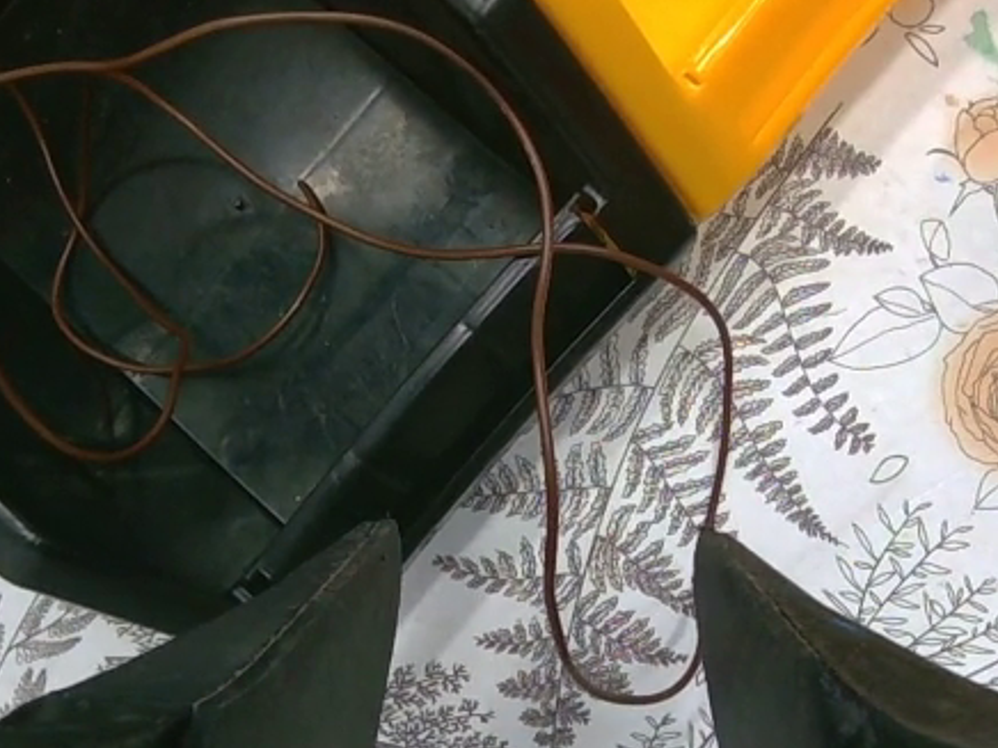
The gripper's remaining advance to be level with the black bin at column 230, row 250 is 3.5 in.
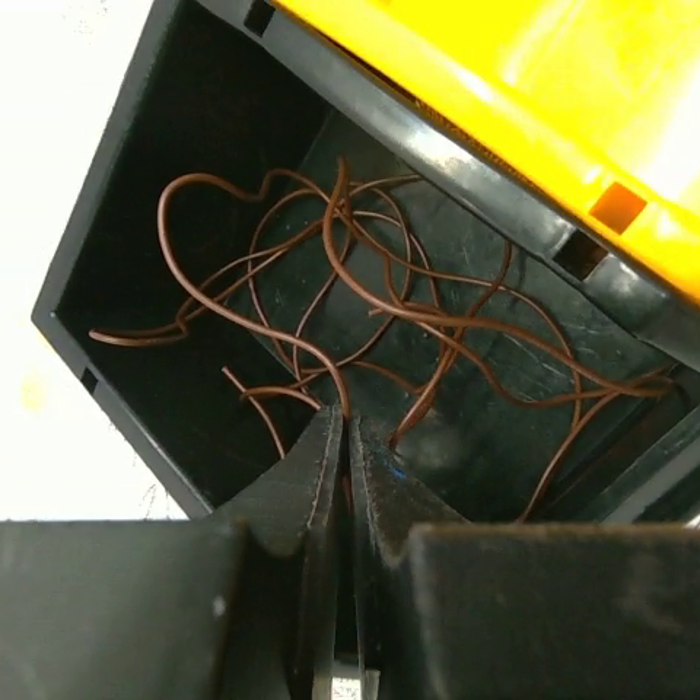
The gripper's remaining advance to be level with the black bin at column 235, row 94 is 3.2 in.
